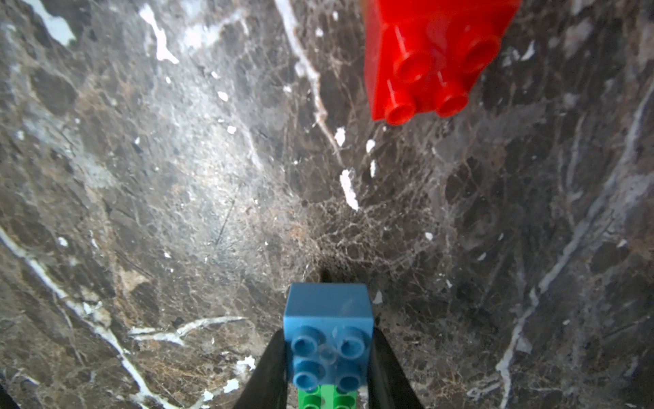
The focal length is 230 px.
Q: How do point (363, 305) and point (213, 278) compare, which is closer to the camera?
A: Point (363, 305)
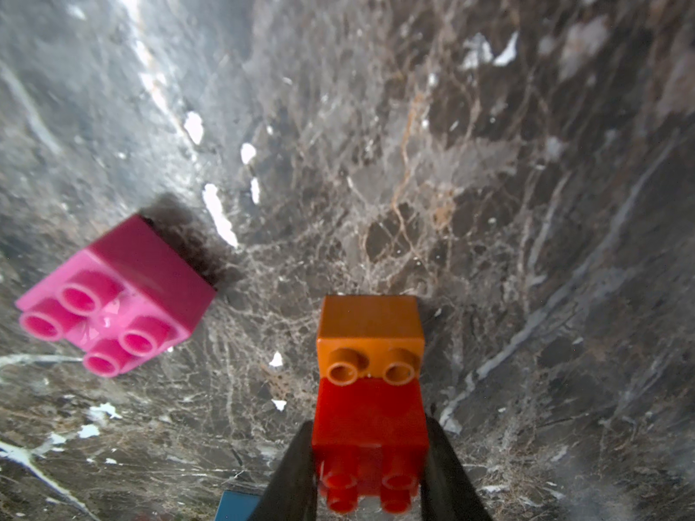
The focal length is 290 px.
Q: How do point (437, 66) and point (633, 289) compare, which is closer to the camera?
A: Point (437, 66)
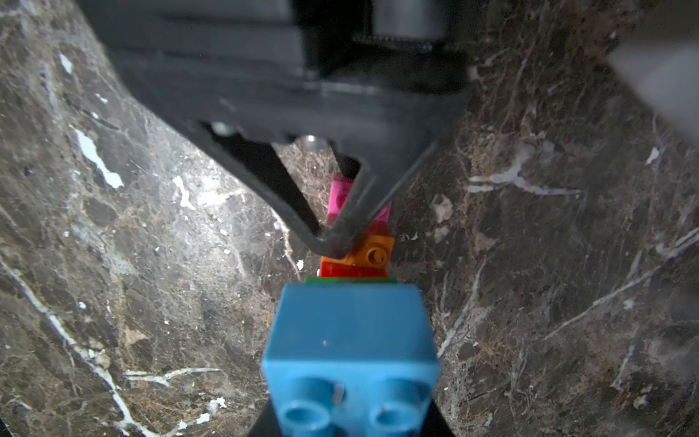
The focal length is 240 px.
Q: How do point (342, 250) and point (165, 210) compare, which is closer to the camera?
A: Point (342, 250)
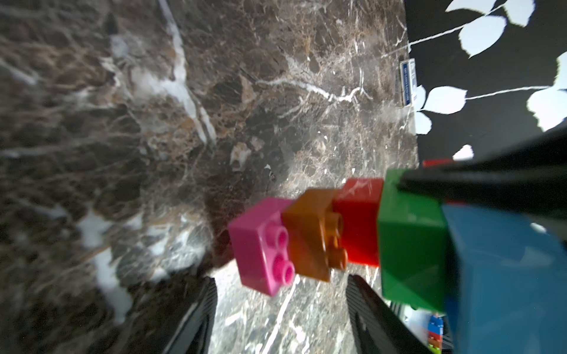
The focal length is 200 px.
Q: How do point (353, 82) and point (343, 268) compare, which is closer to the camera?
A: Point (343, 268)
